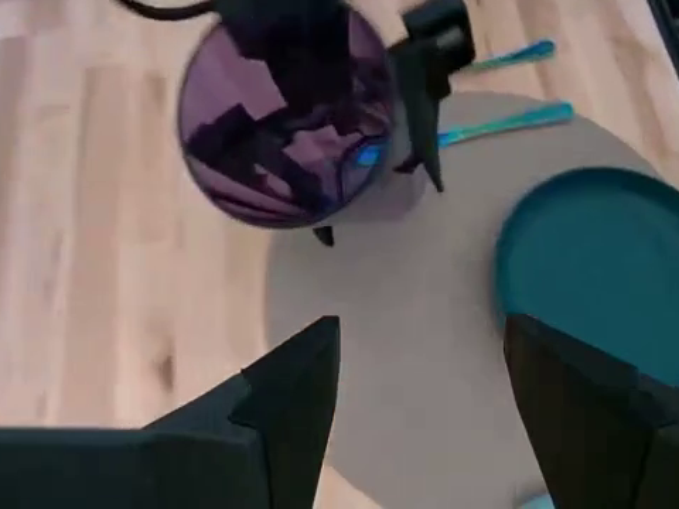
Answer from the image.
1. Is the gap between the camera and the spot at pixel (132,260) smaller than 900mm? (Y/N)
Y.
2. Estimate depth: the spot at pixel (509,215). Use millimeters. A rough figure will do. Digits only.
365
3. From the camera's point of view, is the spot at pixel (457,294) more than 750mm away? (Y/N)
N.
